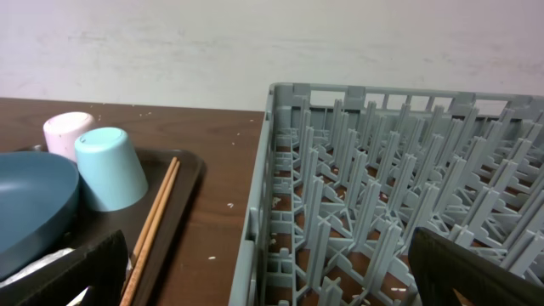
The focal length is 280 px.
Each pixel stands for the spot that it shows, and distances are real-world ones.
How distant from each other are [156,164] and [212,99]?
9.31 inches

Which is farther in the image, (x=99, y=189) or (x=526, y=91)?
(x=526, y=91)

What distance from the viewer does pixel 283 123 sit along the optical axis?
498 mm

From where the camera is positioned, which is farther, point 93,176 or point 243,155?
point 243,155

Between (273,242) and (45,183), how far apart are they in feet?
0.963

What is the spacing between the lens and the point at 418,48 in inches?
20.56

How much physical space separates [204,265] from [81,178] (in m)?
0.177

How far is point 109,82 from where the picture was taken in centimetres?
60.4

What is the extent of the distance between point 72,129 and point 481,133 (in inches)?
24.02

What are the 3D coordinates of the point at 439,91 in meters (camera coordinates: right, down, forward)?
(0.277, -0.099, 0.446)

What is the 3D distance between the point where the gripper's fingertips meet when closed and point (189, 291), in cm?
19.6

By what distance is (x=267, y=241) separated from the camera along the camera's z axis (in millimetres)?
270

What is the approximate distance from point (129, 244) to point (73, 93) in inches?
19.74

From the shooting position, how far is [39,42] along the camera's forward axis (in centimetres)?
57.0

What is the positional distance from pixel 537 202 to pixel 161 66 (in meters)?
0.633

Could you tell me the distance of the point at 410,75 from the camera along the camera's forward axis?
547 mm

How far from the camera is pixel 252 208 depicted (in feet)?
0.670

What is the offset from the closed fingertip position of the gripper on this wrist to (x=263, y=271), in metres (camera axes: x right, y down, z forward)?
(-0.005, 0.070, 0.147)

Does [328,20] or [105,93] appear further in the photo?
[105,93]

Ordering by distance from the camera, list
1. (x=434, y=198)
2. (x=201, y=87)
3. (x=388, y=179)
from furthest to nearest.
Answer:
(x=201, y=87), (x=388, y=179), (x=434, y=198)

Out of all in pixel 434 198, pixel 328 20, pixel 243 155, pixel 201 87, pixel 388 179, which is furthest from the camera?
pixel 201 87

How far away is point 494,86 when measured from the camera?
1.783ft

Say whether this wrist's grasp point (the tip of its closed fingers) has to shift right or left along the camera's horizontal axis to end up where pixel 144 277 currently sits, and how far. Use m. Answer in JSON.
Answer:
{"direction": "left", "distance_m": 0.115}

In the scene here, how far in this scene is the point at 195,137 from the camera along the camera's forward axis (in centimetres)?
50.0

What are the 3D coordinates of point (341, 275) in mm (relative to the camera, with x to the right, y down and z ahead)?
(67, 116, 258)

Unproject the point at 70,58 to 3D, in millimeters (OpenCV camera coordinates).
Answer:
(-425, -200, 582)

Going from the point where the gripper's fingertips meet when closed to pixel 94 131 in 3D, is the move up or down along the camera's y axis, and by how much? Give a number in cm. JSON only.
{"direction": "up", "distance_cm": 5.9}
